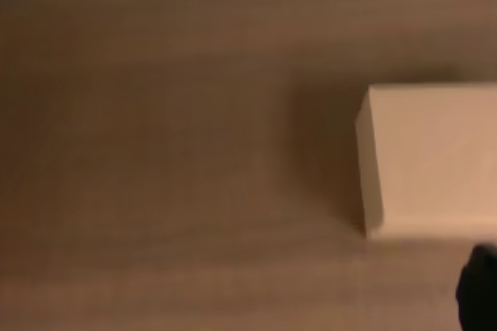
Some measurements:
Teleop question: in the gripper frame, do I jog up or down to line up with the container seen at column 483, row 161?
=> Down.
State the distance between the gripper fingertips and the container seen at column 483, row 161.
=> 43.7 centimeters.
